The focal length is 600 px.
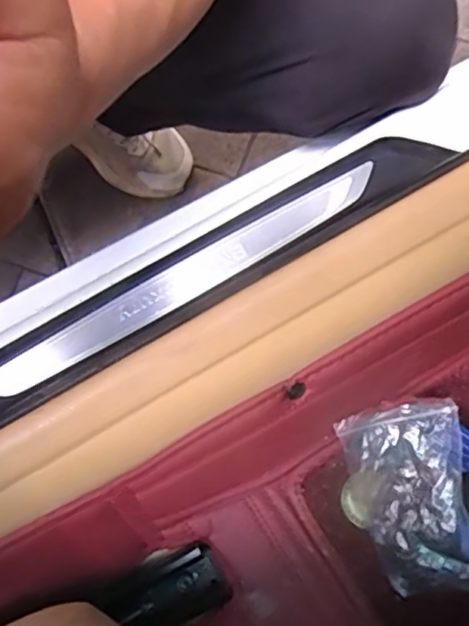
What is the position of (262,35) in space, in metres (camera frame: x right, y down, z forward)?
(0.020, -0.199, 0.432)

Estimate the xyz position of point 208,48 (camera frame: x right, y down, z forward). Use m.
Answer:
(-0.020, -0.197, 0.445)

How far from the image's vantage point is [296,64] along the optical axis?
43.6 centimetres

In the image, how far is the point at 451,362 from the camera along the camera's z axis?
1.564 feet

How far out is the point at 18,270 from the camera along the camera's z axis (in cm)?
81.8

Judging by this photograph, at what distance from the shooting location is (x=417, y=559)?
0.402m

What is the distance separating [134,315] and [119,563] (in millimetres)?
179

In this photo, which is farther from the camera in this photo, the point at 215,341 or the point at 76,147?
the point at 76,147

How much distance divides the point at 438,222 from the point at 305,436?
0.587 ft

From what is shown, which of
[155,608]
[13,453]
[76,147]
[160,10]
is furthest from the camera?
[76,147]

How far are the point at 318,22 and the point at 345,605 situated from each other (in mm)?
415

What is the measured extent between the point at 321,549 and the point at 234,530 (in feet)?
0.213

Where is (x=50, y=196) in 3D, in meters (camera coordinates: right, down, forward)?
(-0.251, -0.158, 0.806)

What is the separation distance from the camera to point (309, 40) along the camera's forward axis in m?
0.426

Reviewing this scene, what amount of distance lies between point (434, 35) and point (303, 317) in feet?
0.704

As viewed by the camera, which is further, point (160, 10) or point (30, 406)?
point (30, 406)

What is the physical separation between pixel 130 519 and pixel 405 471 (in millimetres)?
190

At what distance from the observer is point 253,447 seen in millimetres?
420

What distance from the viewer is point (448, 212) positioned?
411mm

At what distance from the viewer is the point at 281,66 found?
17.26 inches

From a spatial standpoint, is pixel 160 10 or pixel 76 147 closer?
pixel 160 10

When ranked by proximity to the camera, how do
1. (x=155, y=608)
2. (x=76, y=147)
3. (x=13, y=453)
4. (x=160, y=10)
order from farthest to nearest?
(x=76, y=147) > (x=155, y=608) > (x=13, y=453) > (x=160, y=10)

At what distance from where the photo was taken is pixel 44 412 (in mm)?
380
